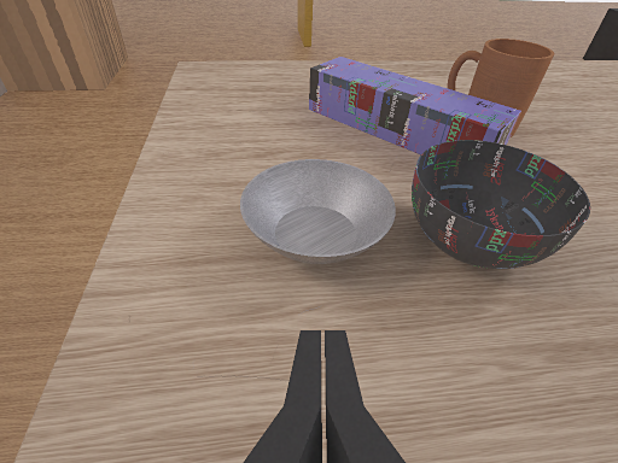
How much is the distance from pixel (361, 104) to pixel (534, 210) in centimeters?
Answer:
22
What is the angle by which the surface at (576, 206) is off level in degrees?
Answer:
87
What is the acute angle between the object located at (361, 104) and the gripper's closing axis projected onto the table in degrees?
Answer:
39
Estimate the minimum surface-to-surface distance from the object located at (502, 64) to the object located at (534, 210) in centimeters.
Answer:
14
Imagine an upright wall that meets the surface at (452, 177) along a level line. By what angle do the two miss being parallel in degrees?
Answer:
26
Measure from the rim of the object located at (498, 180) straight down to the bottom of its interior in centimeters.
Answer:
6
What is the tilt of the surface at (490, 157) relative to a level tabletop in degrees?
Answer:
85
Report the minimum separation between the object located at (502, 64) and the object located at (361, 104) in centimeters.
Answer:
3
